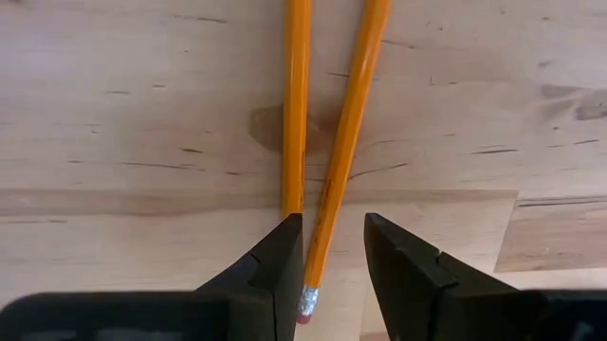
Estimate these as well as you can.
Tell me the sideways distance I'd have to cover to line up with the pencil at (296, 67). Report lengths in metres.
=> 0.015 left
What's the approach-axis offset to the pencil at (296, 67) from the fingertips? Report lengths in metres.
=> 0.006
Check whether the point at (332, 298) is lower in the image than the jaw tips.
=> yes
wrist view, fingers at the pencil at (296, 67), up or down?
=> up
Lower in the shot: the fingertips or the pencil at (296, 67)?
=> the fingertips
